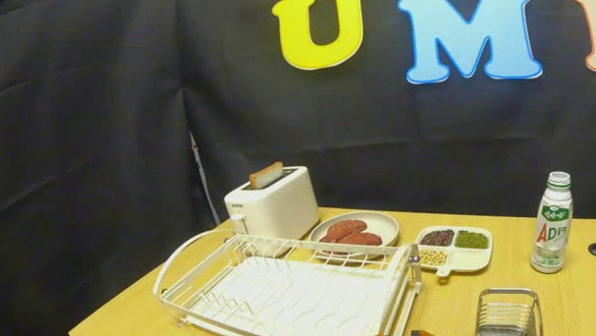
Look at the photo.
### Which is closer to where the photo was taken from, the point at [418, 138] or the point at [476, 282]?
The point at [476, 282].

### what depth is the point at [517, 17] at
57.8 cm.

### Give the 3D distance separating the drink bottle located at [552, 224] and the white toaster located at [272, 203].
52.8 cm.

